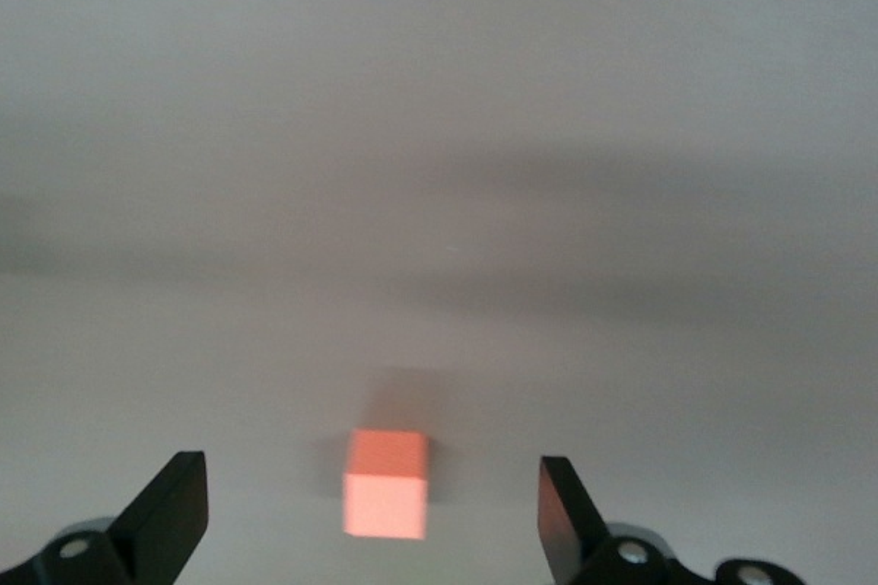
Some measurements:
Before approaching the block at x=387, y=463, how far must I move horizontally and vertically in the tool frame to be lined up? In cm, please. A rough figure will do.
It's 1 centimeter to the left and 14 centimeters down.
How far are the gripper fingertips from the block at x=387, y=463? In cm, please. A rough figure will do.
32 centimeters, roughly.
